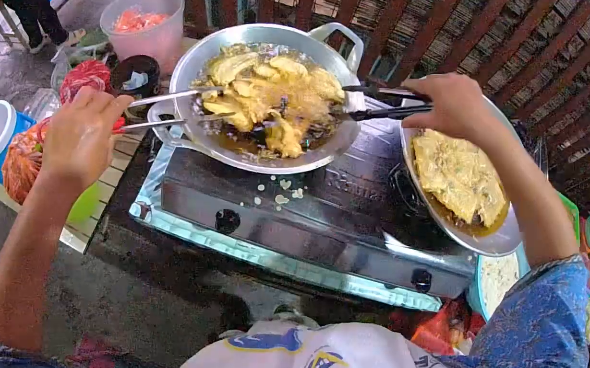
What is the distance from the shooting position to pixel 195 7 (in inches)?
45.90

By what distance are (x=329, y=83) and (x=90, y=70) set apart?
0.843m

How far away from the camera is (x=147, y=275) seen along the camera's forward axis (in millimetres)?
1117

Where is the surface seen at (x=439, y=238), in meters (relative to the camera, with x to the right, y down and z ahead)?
(0.302, 0.109, 0.550)

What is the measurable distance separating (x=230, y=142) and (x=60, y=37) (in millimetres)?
2028

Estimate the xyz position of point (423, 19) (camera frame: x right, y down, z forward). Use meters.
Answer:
(0.619, -0.736, 1.109)

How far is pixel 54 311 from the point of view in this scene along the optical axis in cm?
97.9

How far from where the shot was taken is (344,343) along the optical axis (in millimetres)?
251

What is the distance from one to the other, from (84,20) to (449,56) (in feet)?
7.845

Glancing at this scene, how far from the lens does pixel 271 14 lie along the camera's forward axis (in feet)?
3.942

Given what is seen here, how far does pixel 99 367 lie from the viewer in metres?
0.928

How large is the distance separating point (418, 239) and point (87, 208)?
899 mm

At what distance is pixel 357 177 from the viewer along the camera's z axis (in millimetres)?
576

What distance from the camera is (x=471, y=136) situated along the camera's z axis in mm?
289

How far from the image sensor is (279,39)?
55.3 cm

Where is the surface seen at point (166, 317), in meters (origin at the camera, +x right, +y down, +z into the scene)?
(-0.529, 0.576, 1.083)
